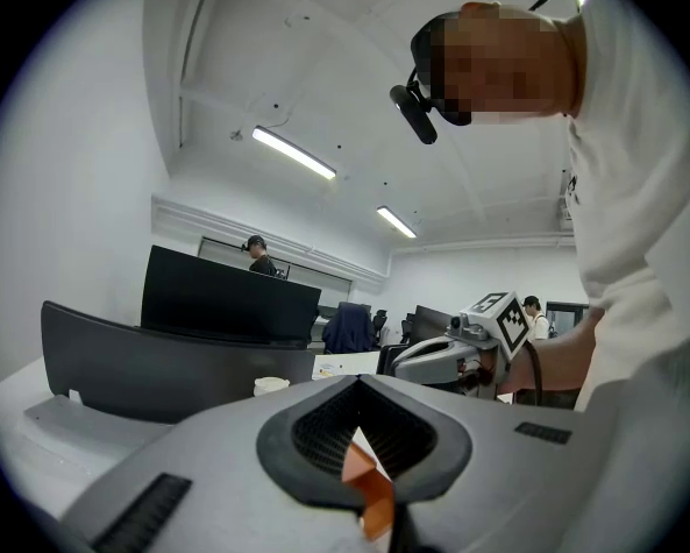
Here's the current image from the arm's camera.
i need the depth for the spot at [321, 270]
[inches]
167.4
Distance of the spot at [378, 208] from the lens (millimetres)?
3015
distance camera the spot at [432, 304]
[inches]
144.7
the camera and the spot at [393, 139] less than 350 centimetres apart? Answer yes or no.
Yes.
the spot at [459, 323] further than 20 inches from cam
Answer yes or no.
No.
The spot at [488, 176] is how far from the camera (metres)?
2.131
